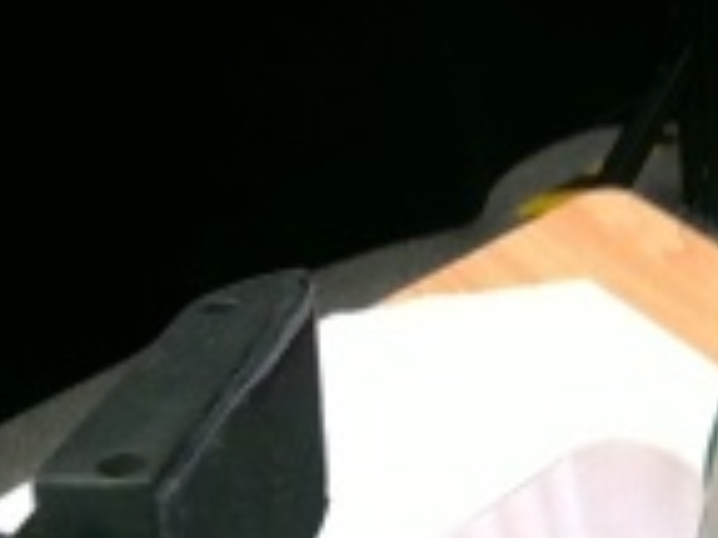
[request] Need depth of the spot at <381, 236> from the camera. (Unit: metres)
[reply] 1.612 metres
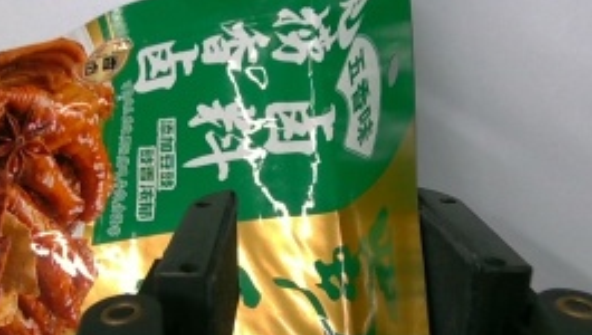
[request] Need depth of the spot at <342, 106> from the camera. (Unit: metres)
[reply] 0.156 metres
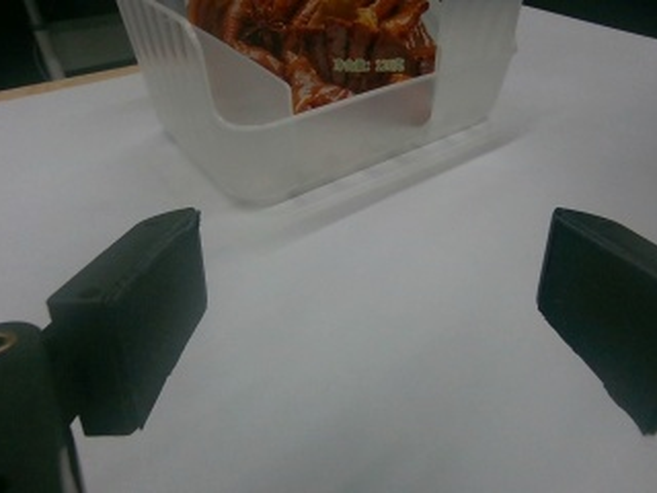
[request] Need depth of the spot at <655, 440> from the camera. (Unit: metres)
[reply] 0.151 metres
